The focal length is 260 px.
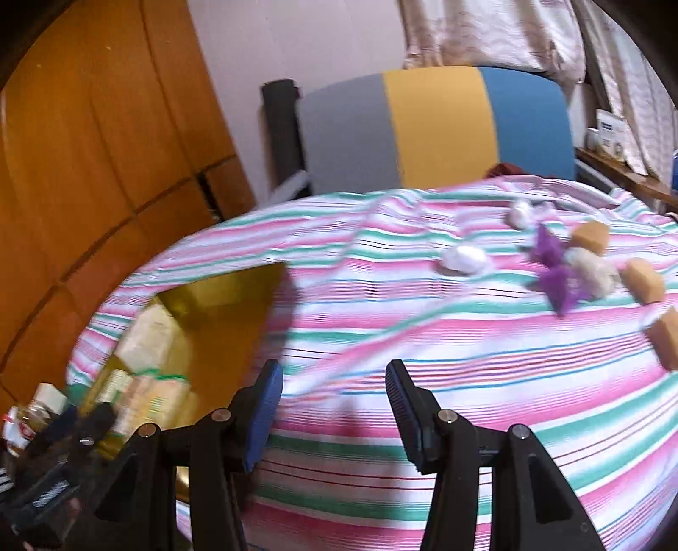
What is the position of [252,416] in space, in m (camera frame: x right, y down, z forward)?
(-0.027, 0.040, 0.077)

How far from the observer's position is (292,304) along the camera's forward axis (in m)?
0.298

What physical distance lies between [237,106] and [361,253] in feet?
4.358

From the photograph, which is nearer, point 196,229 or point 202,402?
point 202,402

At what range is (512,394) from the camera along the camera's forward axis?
6.29 inches

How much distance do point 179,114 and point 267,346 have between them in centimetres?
124.9

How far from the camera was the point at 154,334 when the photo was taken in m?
0.300

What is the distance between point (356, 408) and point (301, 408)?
0.048 meters

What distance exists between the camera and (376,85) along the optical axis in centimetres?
72.6

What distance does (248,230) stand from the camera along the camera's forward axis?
55.4 centimetres

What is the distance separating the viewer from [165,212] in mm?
860

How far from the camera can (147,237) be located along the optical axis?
788 millimetres

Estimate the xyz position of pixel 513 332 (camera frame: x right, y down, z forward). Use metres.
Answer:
(0.171, 0.035, 0.200)

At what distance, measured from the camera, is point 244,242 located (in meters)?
0.528

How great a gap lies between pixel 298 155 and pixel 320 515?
121.2 centimetres

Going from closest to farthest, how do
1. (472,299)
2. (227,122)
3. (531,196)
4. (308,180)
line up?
(472,299)
(531,196)
(308,180)
(227,122)

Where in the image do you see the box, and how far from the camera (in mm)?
[220, 296], 364 mm

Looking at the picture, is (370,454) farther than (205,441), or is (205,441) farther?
(370,454)
